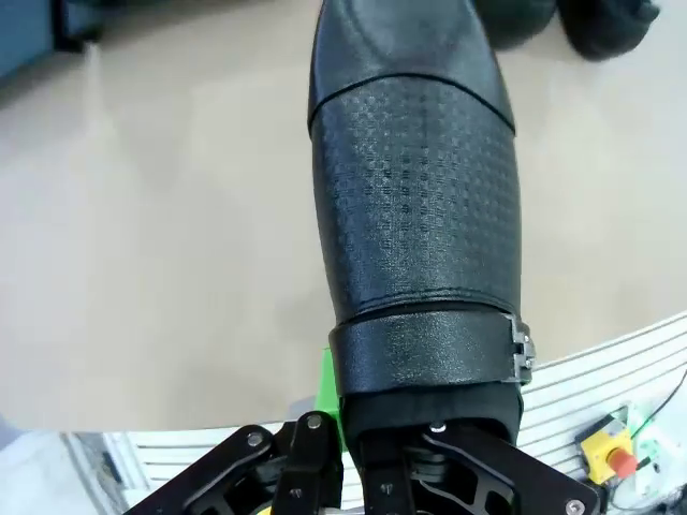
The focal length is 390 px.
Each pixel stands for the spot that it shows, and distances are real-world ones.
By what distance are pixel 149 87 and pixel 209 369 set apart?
25.9 centimetres

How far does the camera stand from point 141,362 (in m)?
0.326

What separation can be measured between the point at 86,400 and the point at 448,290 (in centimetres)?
39.9

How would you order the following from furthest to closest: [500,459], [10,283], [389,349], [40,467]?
[40,467]
[10,283]
[389,349]
[500,459]

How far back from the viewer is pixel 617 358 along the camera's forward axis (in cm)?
47.9

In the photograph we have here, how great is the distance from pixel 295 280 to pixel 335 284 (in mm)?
201

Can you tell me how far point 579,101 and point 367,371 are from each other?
1.131ft

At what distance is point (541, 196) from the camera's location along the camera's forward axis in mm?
314

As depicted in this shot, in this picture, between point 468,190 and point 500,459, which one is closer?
point 500,459

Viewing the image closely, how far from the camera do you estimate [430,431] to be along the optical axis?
0.316 feet

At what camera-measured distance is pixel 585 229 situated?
319 mm

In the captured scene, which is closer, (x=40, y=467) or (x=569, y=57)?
(x=569, y=57)

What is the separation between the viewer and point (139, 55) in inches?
11.29

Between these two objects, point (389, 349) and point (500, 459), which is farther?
point (389, 349)

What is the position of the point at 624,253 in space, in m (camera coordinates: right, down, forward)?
(0.279, -0.010, 0.322)

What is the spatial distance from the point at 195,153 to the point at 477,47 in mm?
253

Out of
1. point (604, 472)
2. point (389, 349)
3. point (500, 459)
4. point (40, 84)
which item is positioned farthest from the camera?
point (604, 472)

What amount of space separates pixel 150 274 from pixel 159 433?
0.303m

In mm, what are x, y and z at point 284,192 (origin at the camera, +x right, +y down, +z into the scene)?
(-49, -58, 310)

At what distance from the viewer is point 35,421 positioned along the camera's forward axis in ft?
1.093

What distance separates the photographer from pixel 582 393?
484 millimetres

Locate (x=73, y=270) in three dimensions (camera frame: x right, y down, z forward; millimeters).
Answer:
(-263, 7, 314)

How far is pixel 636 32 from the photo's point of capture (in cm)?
22.4
